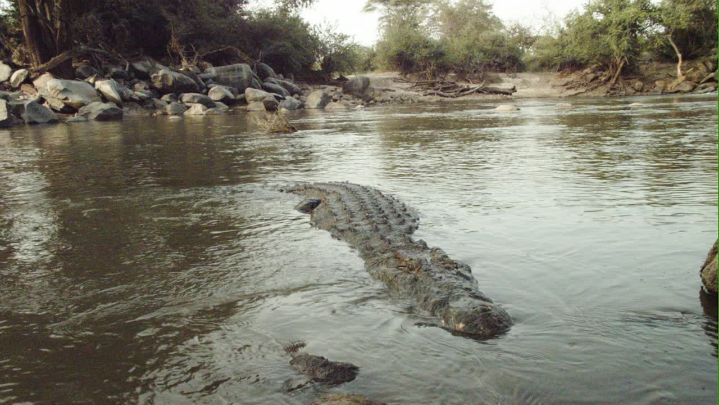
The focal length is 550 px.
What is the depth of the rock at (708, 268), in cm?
350.2
